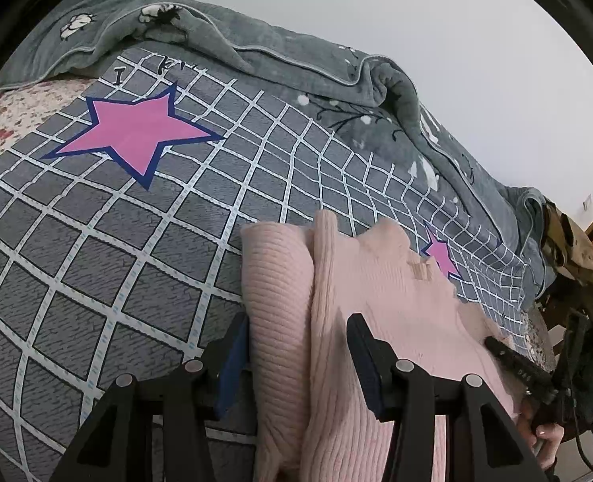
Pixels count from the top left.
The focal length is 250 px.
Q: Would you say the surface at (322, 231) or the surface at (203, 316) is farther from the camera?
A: the surface at (322, 231)
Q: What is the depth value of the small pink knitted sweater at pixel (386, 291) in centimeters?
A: 18.2 cm
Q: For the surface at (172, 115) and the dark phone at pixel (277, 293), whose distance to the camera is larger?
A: I don't see any dark phone in this image.
